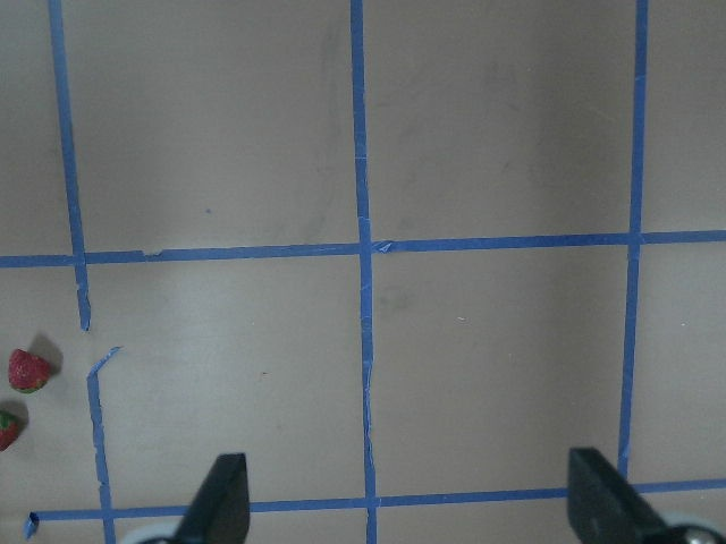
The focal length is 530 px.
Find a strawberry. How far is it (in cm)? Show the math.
Position in the image: (28, 371)
Edge pixels: (20, 391), (34, 354)
Apparent size = √((34 - 20)² + (391 - 354)²) = 40 px
Real size ≈ 3.2 cm
Depth = focal length × real size / apparent size = 530 × 3.2 / 40 = 42.4 cm
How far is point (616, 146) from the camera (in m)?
0.45
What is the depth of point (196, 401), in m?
0.47
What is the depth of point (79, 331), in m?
0.46
